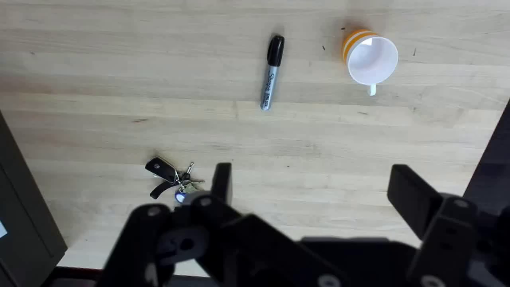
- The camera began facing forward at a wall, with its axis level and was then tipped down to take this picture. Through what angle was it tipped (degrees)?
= 59
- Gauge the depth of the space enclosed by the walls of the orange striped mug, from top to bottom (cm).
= 6.7
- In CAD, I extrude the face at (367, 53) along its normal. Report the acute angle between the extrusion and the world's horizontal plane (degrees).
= 82
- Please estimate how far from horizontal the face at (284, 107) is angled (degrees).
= 0
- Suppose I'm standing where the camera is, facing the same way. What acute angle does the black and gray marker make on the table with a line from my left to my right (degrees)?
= 83
